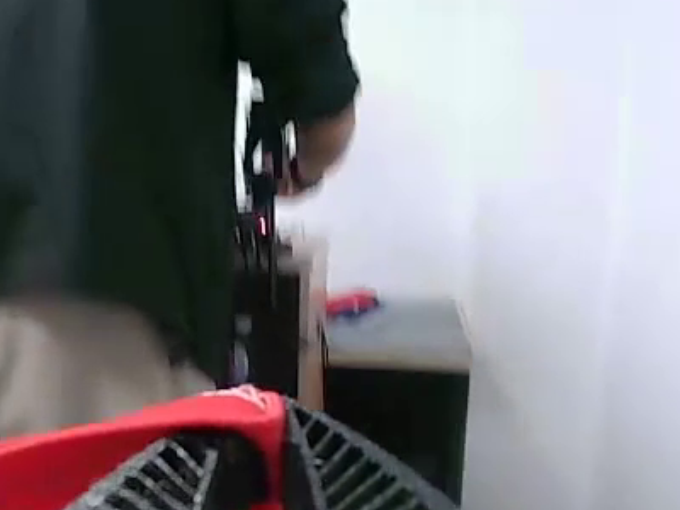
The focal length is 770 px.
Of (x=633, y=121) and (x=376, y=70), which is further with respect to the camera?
(x=376, y=70)

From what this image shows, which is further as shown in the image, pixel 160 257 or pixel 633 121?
pixel 633 121

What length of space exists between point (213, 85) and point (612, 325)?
68.6cm

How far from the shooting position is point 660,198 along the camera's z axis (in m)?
0.961

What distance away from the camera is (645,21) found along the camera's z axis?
1003mm

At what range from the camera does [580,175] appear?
44.20 inches

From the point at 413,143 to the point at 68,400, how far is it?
30.19 inches

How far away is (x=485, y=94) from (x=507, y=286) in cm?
29.5

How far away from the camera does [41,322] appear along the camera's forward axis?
2.030ft

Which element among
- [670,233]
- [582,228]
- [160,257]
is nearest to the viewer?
[160,257]

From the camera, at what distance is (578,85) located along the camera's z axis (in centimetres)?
111.3

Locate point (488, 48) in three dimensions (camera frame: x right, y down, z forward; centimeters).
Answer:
(22.2, -30.8, 117.0)

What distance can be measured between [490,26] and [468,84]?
9.5 cm

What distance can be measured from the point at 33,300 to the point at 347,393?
60.6 cm

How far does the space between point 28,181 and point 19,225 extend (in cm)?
3.7

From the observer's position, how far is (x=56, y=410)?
63.1 cm

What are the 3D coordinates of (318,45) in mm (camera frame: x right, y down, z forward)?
(-20, -196, 726)

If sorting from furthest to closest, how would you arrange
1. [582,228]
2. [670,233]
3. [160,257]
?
[582,228] → [670,233] → [160,257]

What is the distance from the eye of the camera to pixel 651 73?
3.241 ft

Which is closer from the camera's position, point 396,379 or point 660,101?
point 660,101

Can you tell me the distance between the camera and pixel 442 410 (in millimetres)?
1151

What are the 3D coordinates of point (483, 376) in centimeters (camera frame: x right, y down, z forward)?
(23.1, 19.5, 123.8)

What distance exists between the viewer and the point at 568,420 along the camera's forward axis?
46.86 inches
